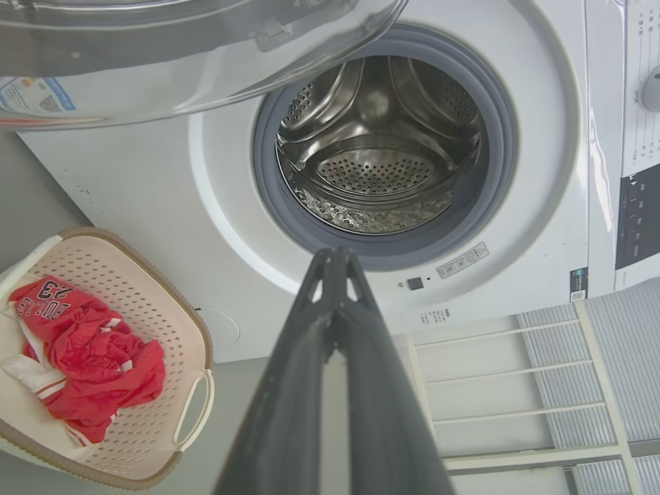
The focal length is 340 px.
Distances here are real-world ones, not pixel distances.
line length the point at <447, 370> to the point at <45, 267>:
1.87 m
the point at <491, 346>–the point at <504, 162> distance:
1.65 m
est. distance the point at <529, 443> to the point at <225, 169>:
1.89 m
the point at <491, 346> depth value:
1.80 m
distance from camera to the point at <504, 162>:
0.42 m
